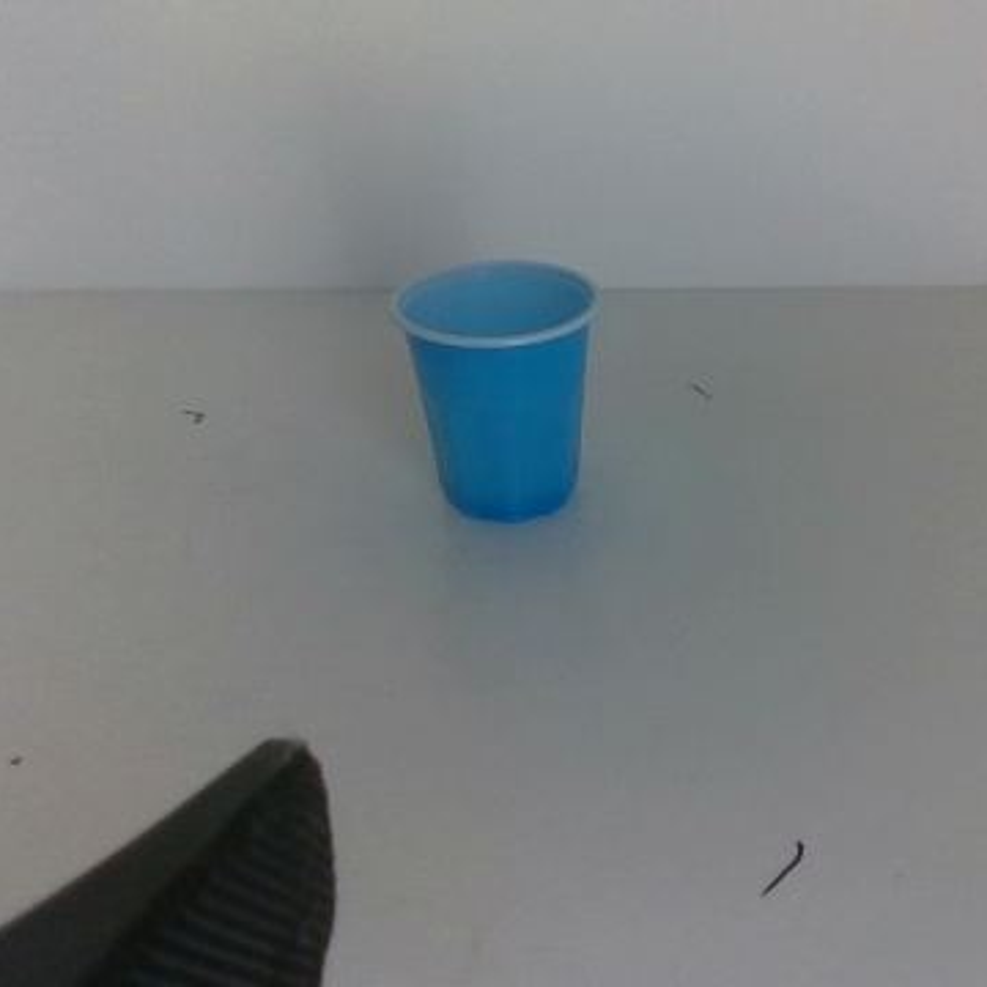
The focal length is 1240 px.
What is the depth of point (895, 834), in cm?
33.4
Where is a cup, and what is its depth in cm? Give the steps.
Pixel: (497, 467)
Opposite edges: (494, 264), (494, 519)
Size in the image = 519 - 264 = 255 px
Physical size ~ 9.4 cm
Distance from the camera = focal length * physical size / size in the image = 1240 * 9.4 / 255 = 45.7 cm
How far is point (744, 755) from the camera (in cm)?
35.9
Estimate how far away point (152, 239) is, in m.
0.624
